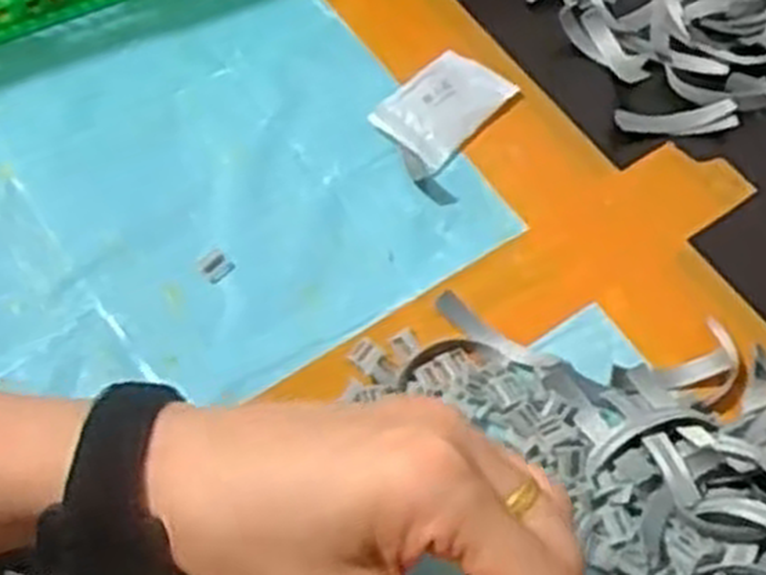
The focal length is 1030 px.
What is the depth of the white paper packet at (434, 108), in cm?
47.1
